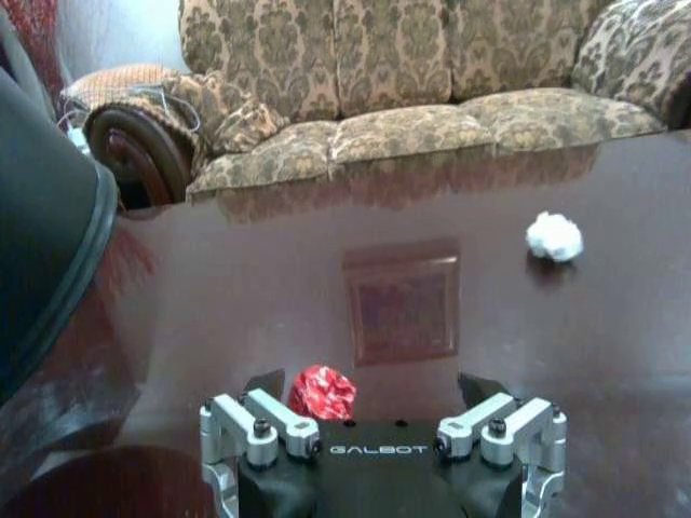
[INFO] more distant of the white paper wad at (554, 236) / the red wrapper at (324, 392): the white paper wad
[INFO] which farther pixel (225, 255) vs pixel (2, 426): pixel (225, 255)
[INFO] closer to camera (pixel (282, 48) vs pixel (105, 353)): pixel (105, 353)
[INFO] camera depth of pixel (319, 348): 0.404 m
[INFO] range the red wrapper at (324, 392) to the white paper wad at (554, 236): 0.356 m
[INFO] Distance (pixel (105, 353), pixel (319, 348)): 0.285 m
